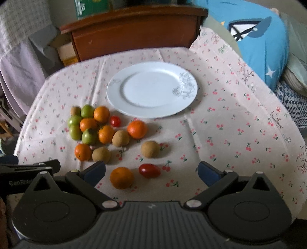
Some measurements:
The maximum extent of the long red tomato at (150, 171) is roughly three centimetres.
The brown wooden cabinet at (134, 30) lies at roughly thirty-eight centimetres from the camera.
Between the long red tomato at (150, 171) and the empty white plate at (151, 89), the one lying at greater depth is the empty white plate.
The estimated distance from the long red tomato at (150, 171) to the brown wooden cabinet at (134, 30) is forty-three centimetres.
